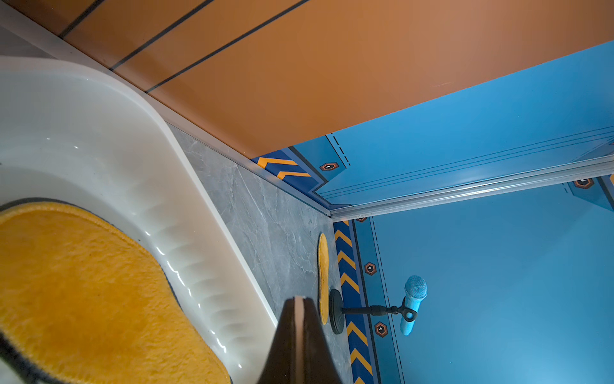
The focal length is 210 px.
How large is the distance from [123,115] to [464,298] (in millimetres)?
951

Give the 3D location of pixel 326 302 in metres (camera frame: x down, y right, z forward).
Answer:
(0.291, 0.073, 0.587)

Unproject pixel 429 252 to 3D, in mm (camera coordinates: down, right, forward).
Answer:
(215, 469, 779)

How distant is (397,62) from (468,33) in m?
0.068

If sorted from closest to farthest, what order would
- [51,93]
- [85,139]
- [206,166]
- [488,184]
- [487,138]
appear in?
[51,93]
[85,139]
[206,166]
[487,138]
[488,184]

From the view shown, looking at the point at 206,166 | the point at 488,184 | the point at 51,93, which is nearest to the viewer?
the point at 51,93

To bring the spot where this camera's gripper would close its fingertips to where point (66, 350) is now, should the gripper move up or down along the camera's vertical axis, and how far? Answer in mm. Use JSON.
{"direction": "down", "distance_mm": 36}

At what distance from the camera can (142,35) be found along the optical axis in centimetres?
19.2

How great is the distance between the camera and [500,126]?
413 millimetres

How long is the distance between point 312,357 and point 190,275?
20.3 centimetres

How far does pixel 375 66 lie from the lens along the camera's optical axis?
0.813 feet

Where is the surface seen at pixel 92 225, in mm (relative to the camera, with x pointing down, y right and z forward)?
(24, -143, 148)

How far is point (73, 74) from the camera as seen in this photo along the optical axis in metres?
0.116

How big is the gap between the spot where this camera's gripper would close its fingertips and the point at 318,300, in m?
0.523

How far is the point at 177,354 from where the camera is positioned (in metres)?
0.178

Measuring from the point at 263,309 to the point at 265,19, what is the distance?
26.7cm

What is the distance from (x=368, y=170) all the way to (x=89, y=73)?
52.4 cm

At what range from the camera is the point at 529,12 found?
208 mm

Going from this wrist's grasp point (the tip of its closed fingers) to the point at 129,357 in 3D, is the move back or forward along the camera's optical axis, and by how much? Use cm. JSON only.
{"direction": "forward", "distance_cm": 5.2}

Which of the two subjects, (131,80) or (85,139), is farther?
(131,80)

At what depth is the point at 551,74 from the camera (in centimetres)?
29.5

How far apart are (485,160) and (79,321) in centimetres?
77.2

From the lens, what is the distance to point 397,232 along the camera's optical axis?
2.749 feet

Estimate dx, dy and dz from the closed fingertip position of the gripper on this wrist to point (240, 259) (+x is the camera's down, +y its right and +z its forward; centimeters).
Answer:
(1.5, -5.9, 11.7)

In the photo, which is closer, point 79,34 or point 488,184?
point 79,34

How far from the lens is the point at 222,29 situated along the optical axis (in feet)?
0.635

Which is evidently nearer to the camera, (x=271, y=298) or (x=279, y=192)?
(x=271, y=298)
